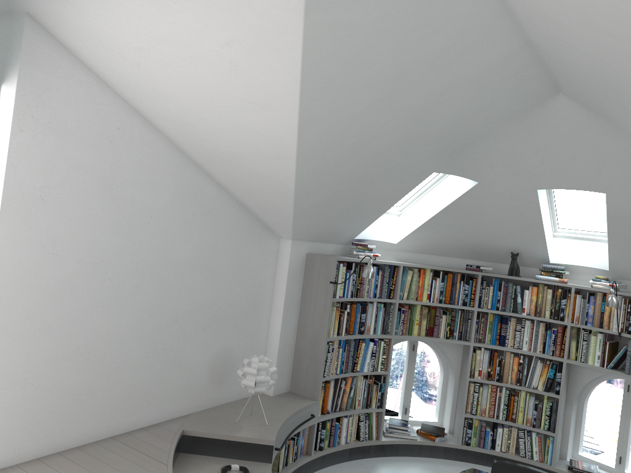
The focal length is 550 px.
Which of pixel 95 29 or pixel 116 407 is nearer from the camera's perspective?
pixel 95 29

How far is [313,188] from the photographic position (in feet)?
13.6

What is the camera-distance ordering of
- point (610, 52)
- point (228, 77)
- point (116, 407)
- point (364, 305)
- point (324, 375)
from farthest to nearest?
point (364, 305) > point (324, 375) > point (116, 407) > point (228, 77) > point (610, 52)

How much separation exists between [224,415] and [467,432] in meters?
2.88

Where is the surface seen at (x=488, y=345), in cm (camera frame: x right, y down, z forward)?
(188, 136, 592)

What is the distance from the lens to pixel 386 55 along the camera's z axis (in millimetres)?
2827

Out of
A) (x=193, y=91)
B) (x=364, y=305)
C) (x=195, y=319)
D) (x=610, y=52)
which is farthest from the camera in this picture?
(x=364, y=305)

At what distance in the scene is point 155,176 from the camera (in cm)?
390

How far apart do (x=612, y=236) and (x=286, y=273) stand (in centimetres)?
311

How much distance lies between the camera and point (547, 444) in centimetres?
569

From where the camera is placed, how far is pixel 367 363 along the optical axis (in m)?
5.63

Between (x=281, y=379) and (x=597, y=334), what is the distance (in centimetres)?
321

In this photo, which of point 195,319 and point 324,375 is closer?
point 195,319

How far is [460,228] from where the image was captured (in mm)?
5772

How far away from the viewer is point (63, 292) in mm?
3392

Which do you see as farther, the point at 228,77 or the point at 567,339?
the point at 567,339

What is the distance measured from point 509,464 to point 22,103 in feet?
13.7

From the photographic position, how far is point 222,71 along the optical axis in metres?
2.92

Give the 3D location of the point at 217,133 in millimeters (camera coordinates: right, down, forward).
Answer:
(-651, -575, 3620)

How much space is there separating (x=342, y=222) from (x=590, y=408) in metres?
25.1

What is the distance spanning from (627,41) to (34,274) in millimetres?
3245

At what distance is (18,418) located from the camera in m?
3.22

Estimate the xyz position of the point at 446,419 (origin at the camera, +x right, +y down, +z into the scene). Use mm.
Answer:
(1518, 2309, 6334)
